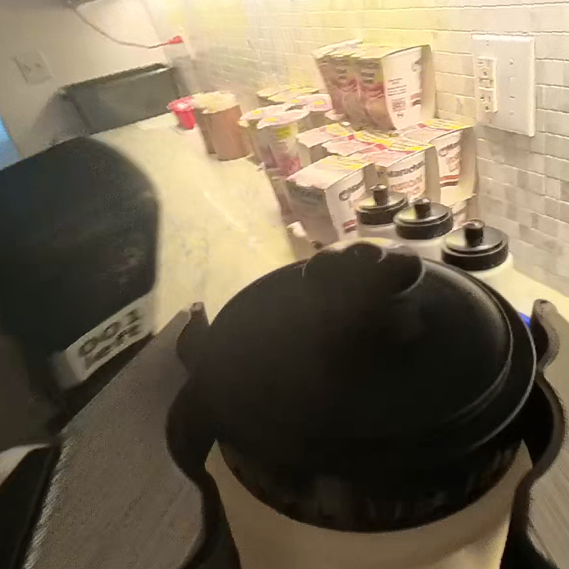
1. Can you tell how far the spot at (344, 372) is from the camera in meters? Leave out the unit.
0.093
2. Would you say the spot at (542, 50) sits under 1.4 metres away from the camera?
yes
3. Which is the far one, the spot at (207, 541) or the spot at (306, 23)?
spot at (306, 23)
